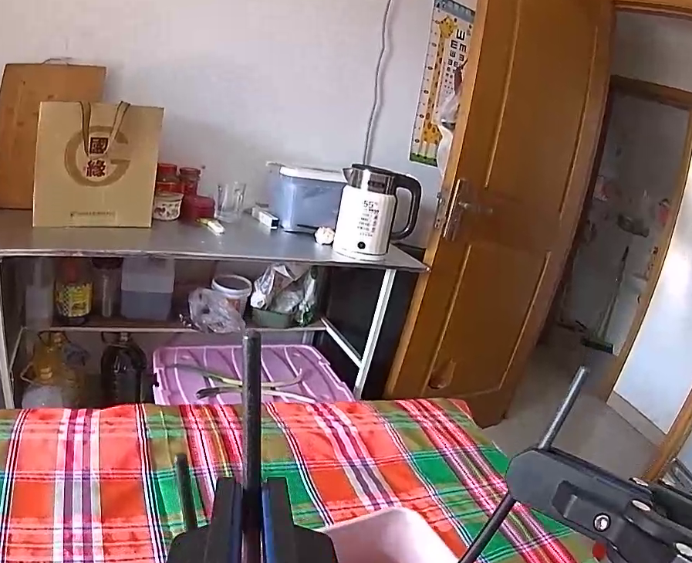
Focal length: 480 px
plaid tablecloth position in the image: (14, 523)
